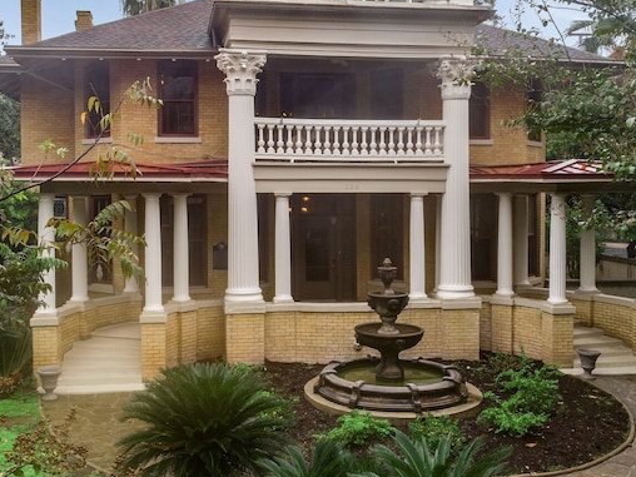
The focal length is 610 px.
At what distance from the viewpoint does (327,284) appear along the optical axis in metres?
17.2

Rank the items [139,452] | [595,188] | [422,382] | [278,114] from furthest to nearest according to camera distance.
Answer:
[278,114] > [595,188] > [422,382] > [139,452]

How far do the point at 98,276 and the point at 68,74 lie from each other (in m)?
5.63

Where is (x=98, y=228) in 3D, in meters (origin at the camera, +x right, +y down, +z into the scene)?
(-1.64, -0.08, 4.52)

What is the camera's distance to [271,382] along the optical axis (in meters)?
12.2

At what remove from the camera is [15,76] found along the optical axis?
55.7ft

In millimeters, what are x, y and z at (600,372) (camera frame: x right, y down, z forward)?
(6225, 2952, 13412)

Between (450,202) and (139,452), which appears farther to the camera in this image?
(450,202)

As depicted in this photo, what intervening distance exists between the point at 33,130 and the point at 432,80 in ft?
37.3

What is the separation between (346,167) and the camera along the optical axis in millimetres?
13852

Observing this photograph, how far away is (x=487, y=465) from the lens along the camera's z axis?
5483mm

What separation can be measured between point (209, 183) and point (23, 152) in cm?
712

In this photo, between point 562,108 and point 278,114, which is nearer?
point 562,108

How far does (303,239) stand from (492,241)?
5380mm

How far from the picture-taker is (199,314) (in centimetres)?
1403

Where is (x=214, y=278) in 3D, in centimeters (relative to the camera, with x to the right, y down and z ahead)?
(-277, 107, 1627)

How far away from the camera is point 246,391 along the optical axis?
645cm

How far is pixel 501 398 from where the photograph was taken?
11.2 m

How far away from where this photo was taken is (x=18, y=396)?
38.2ft

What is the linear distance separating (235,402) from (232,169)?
8.01 m

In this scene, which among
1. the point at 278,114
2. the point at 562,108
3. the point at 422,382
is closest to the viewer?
the point at 562,108

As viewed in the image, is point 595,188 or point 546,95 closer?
point 546,95

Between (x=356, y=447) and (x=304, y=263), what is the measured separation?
338 inches
